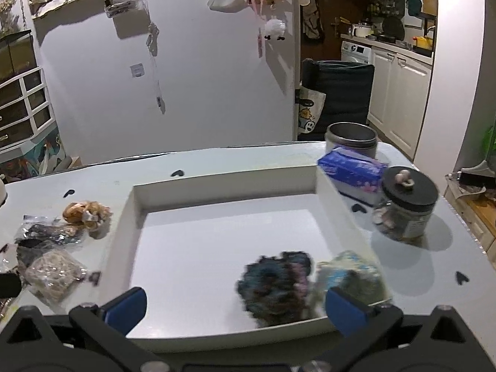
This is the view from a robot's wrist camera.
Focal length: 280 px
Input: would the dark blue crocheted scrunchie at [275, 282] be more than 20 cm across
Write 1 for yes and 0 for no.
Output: 0
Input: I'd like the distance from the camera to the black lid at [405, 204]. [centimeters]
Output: Close to 33.8 cm.
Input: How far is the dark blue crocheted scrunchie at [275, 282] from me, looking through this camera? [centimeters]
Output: Approximately 27.9 cm.
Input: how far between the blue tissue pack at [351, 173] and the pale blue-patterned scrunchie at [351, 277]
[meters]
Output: They're about 0.240 m apart.
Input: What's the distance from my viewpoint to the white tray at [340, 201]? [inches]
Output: 15.0 in.
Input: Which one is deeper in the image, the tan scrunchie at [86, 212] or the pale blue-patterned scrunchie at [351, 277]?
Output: The tan scrunchie, by depth.
